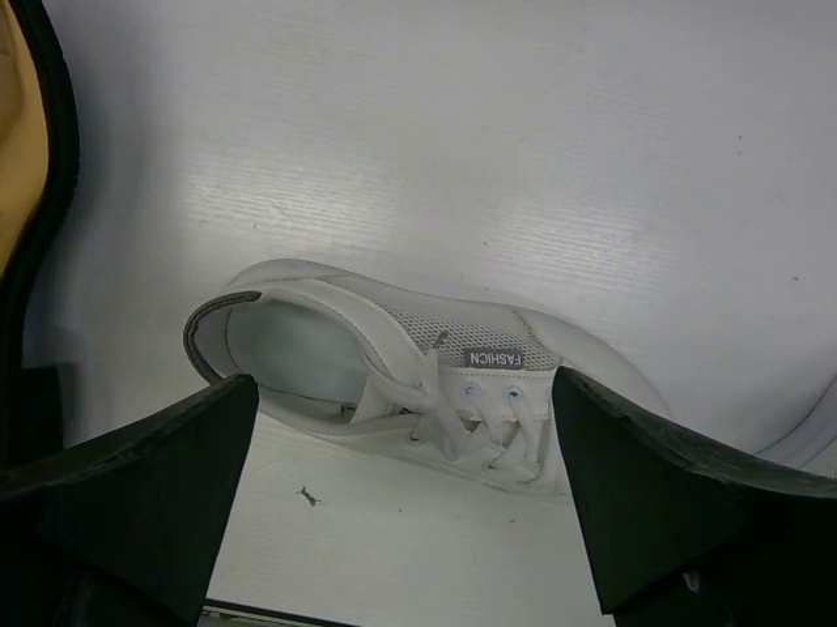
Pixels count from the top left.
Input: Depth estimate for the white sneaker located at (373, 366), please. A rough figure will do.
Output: roughly 20 centimetres
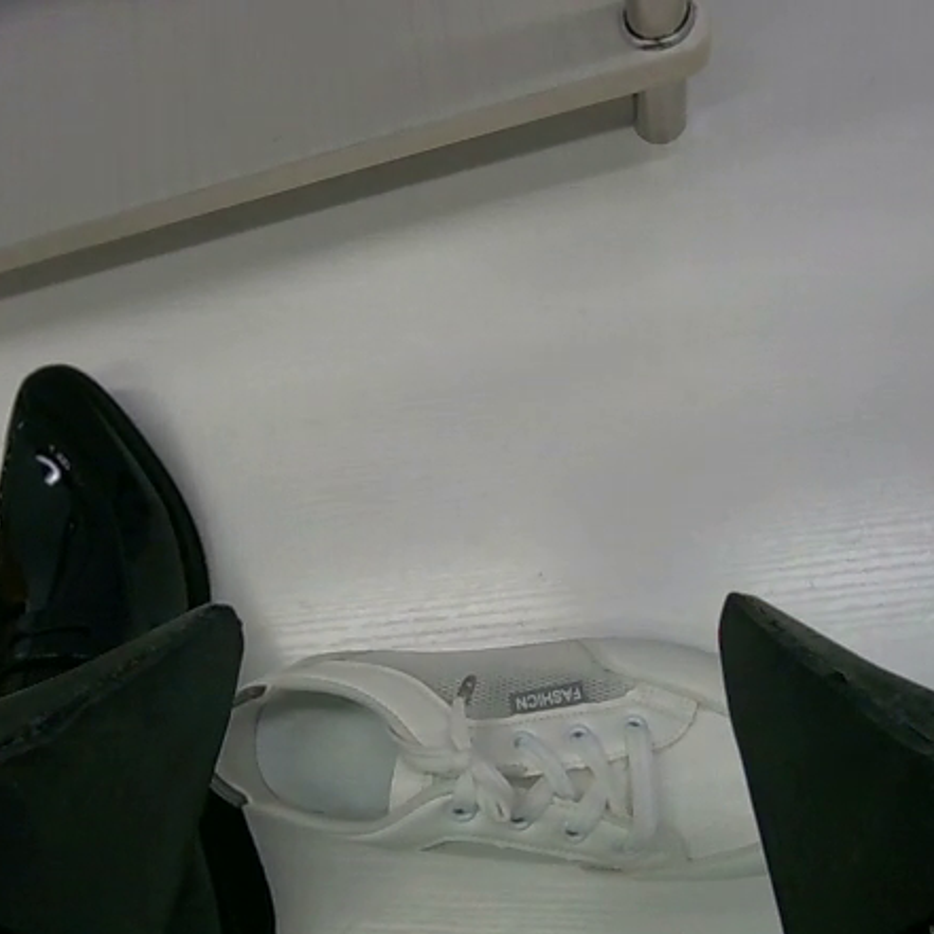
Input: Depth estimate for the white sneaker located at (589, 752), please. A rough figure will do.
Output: roughly 29 centimetres
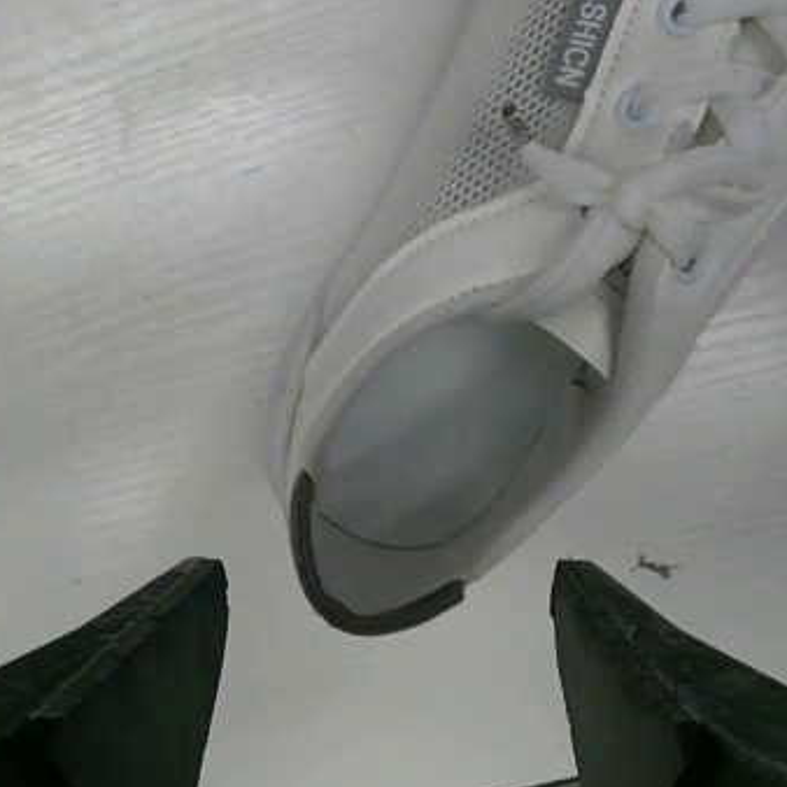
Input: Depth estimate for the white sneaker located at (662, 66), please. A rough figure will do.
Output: roughly 16 centimetres
